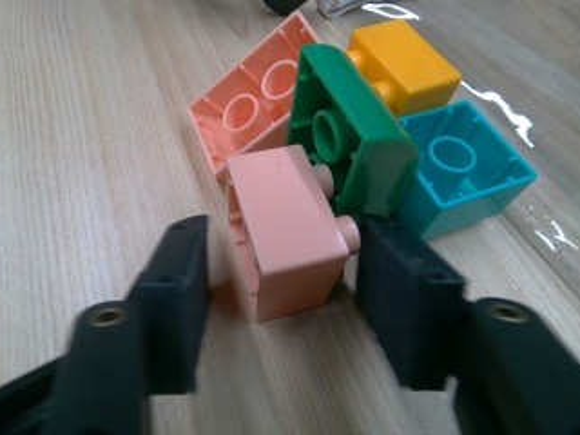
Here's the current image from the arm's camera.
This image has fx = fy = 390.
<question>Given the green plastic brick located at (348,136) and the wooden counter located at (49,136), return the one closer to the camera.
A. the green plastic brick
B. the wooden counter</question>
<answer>A.</answer>
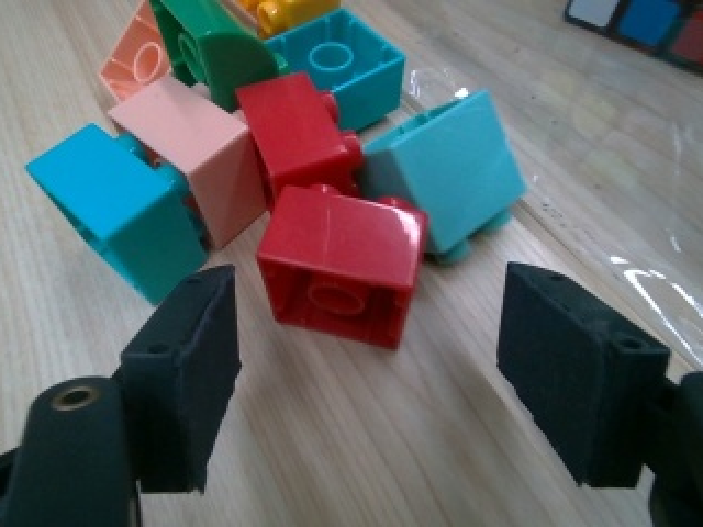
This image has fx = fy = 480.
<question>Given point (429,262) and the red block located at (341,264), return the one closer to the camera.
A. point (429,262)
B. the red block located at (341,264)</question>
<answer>B.</answer>
